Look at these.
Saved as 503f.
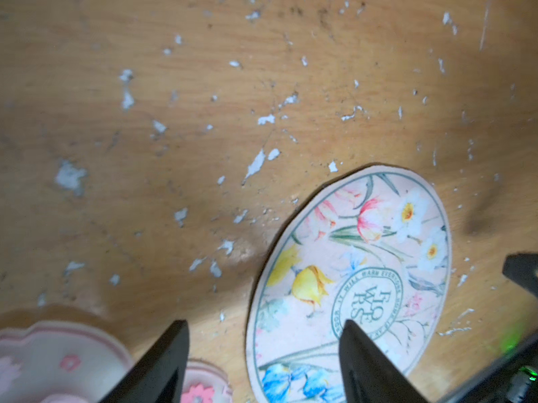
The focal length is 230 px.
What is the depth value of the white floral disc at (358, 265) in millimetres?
150 mm
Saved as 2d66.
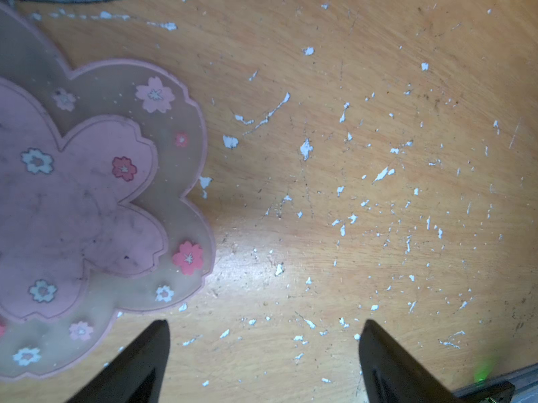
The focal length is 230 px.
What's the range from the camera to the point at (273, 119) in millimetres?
134 mm
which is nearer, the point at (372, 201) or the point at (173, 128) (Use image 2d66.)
the point at (173, 128)
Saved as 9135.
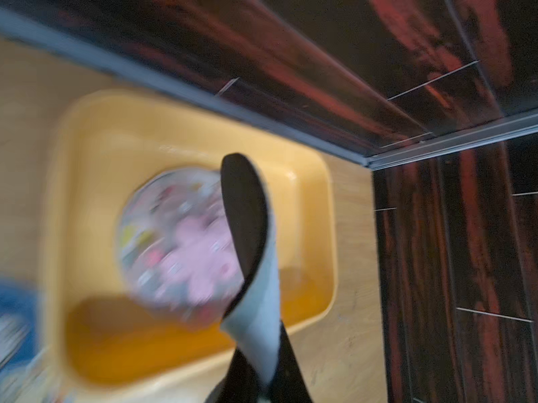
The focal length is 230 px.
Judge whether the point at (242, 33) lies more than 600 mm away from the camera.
nope
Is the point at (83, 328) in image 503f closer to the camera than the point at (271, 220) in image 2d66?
yep
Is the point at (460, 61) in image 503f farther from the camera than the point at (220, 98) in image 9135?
nope
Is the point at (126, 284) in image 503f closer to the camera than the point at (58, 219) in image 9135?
yep
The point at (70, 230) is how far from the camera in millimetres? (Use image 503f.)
80 mm
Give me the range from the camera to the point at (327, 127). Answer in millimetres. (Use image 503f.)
120 mm
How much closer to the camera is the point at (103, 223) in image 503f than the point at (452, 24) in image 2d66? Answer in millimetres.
96 mm
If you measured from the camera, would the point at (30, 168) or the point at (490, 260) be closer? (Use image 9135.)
the point at (30, 168)
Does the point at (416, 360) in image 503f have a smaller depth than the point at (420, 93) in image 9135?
yep
